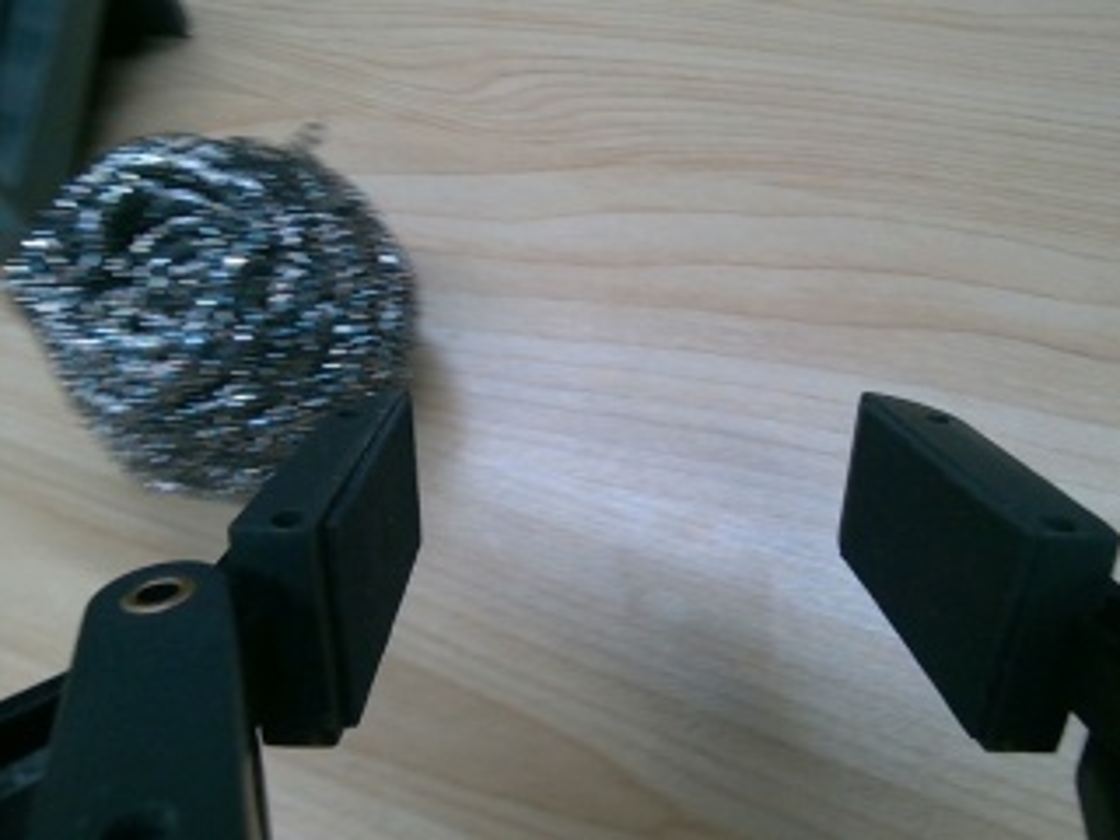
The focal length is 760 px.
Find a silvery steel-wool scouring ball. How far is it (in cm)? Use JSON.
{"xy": [208, 278], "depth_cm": 12.0}
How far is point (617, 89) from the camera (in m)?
0.205
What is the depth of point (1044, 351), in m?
0.157
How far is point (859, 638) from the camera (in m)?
0.134
